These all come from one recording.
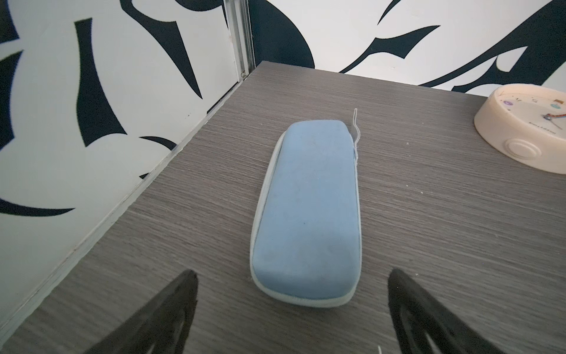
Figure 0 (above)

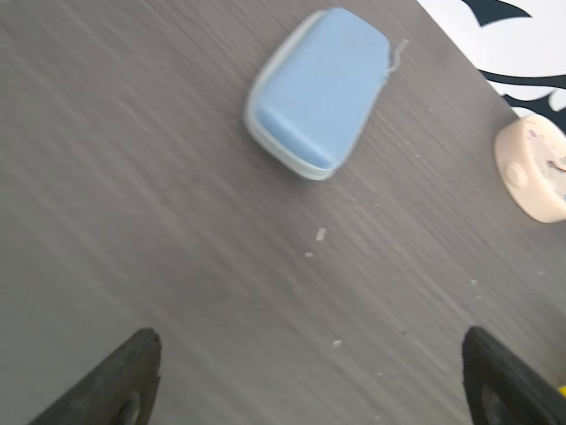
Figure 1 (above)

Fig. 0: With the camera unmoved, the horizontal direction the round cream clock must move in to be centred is left.
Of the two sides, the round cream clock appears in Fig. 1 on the right.
